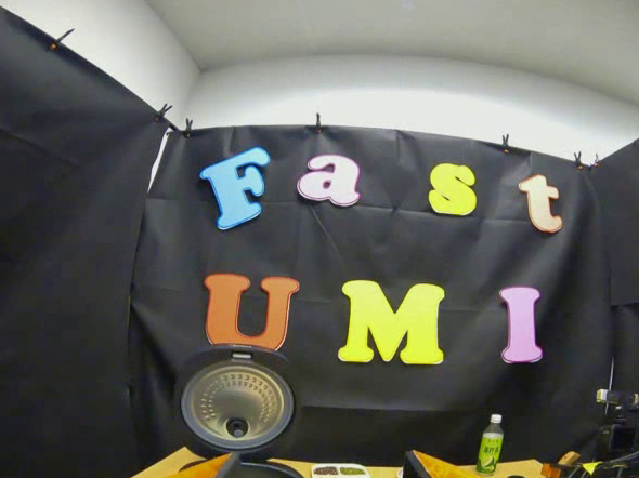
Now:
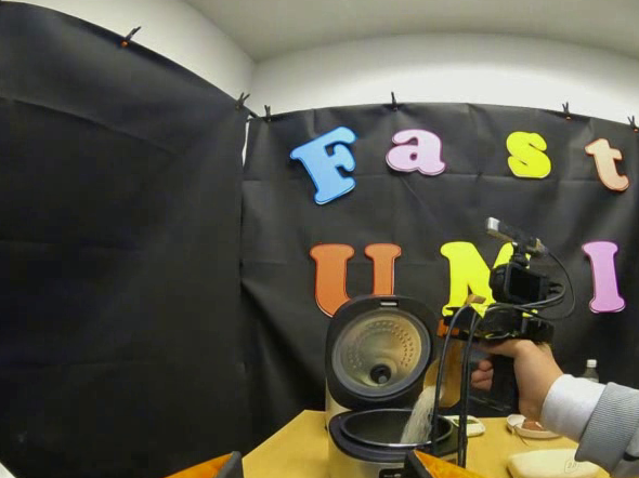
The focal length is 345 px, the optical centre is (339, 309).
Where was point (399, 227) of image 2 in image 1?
[300, 260]
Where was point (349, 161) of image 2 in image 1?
[258, 185]
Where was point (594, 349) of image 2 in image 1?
[502, 401]
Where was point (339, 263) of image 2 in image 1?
[233, 294]
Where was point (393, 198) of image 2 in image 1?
[298, 228]
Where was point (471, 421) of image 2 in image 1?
[357, 471]
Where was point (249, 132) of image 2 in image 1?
[165, 146]
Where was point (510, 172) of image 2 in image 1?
[430, 207]
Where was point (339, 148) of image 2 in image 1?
[250, 170]
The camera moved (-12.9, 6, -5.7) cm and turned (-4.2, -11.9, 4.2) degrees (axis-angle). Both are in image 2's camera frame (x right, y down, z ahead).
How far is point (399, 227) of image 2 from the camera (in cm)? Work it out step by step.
Same point in image 1: (300, 260)
Lens distortion: too large to triangulate
Depth: about 116.2 cm
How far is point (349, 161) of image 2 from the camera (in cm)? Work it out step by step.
Same point in image 1: (258, 185)
Lens distortion: too large to triangulate
Depth: about 119.1 cm
